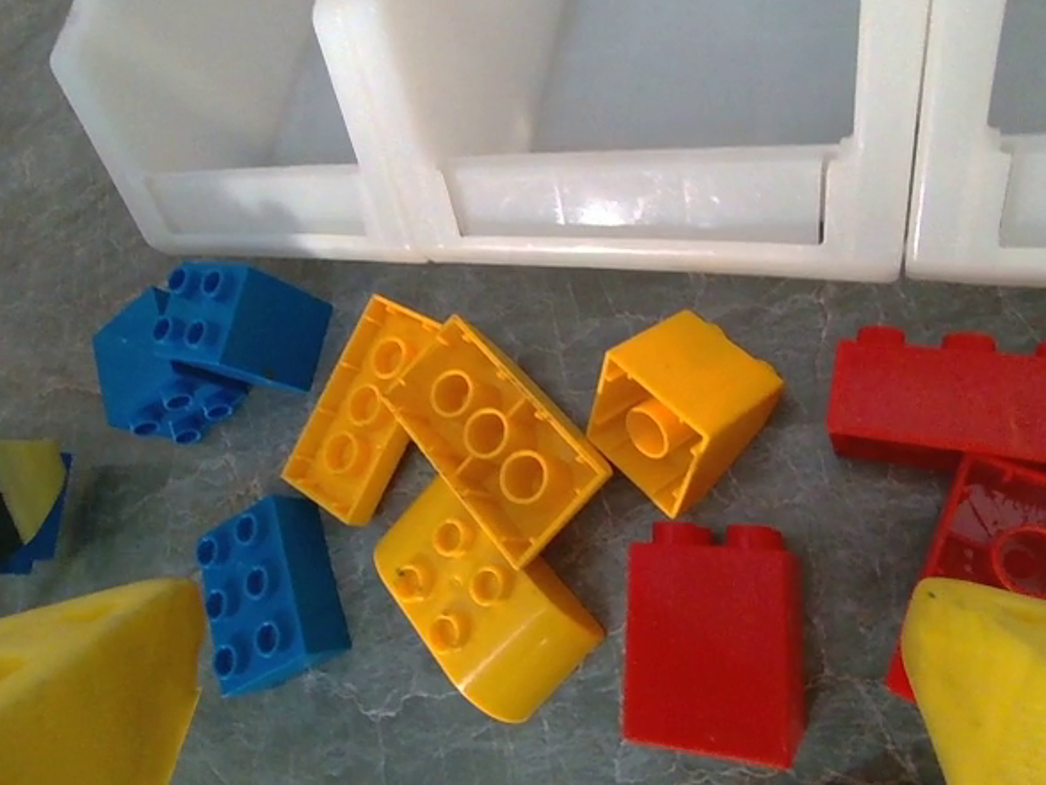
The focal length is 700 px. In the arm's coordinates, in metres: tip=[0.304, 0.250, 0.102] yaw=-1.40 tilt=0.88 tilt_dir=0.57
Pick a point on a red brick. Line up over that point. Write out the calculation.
Red brick: at (716, 645)
Spot straight below the gripper: (672, 607)
Offset right in the picture: about 0.008 m
Offset up in the picture: about -0.006 m
Picture right, in the arm's axes = (cos(yaw), sin(yaw)) = (cos(-1.40), sin(-1.40)) = (0.170, -0.985)
Picture up, in the arm's axes = (-sin(yaw), cos(yaw)) = (0.985, 0.170)
Move = offset right * picture right + offset up * picture up = 0.008 * (0.170, -0.985) + (-0.006) * (0.985, 0.170) = (-0.005, -0.009) m
New position = tip + move = (0.304, 0.250) + (-0.005, -0.009) = (0.299, 0.241) m
Length of the move = sqrt((-0.005)^2 + (-0.009)^2) = 0.010 m
Lined up already (within 0.02 m)? 0.010 < 0.02, so yes
